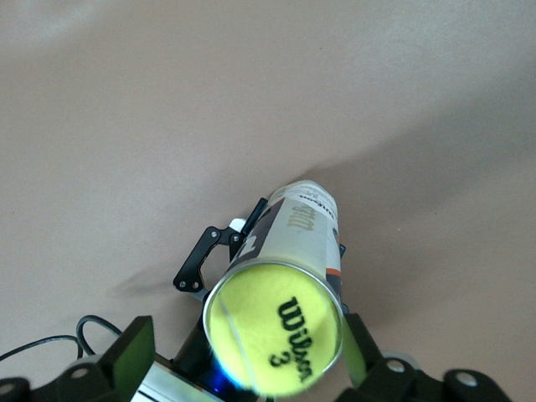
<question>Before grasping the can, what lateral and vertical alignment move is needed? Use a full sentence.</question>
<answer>Centering the claw on the can means moving it 0.026 m to the right and 0.037 m up.</answer>
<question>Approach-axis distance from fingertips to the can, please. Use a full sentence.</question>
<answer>Moving straight along its axis, the tool tip reaches the level of the can after 0.035 m.</answer>
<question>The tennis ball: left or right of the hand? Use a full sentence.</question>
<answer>Aligning the TCP with the tennis ball requires a shift to the right.</answer>
